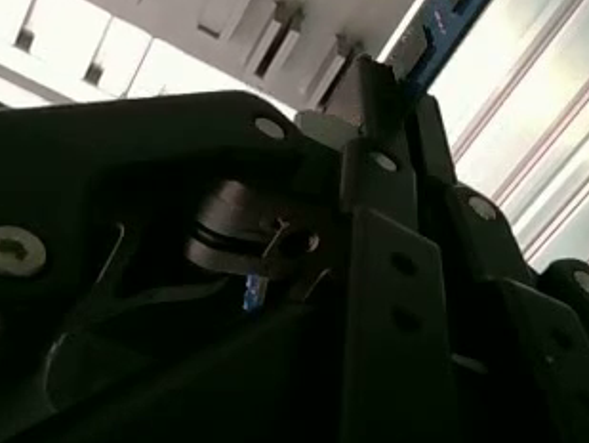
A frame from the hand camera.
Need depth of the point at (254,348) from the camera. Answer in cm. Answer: 8.2
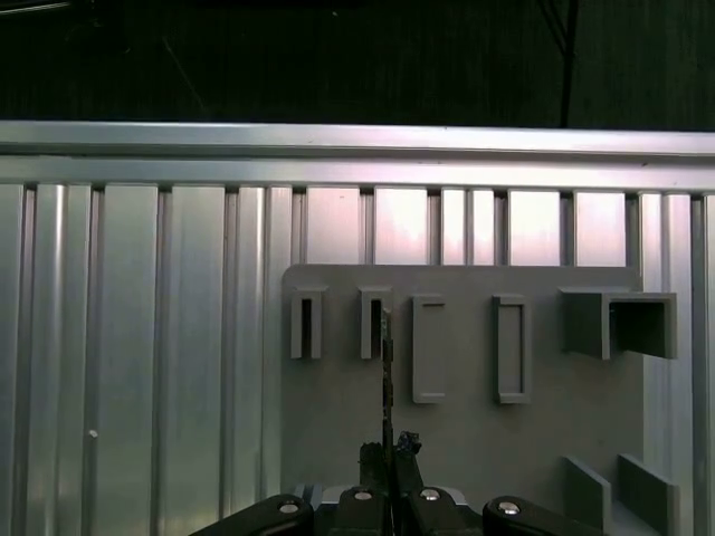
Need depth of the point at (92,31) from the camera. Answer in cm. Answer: 105.8
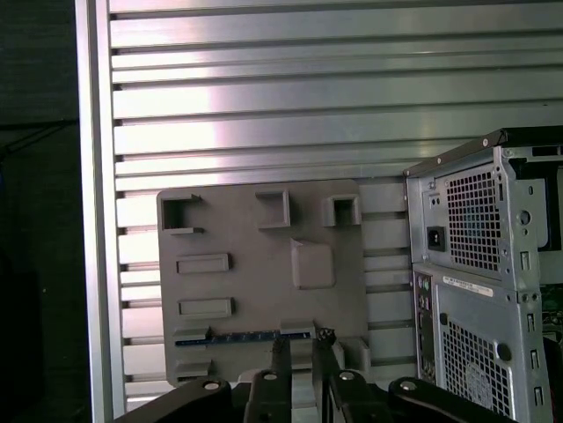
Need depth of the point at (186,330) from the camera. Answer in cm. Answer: 36.1
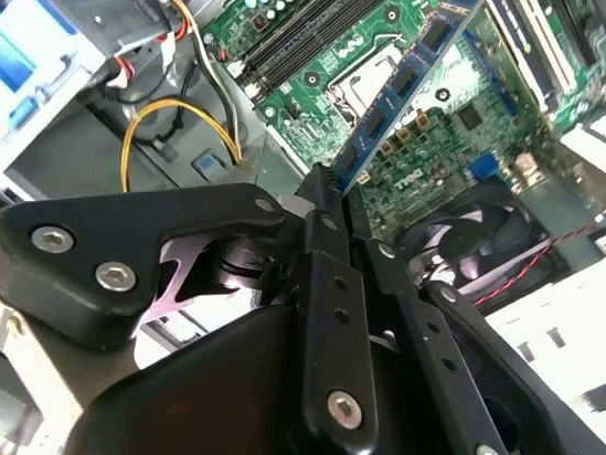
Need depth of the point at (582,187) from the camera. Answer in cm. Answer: 30.9
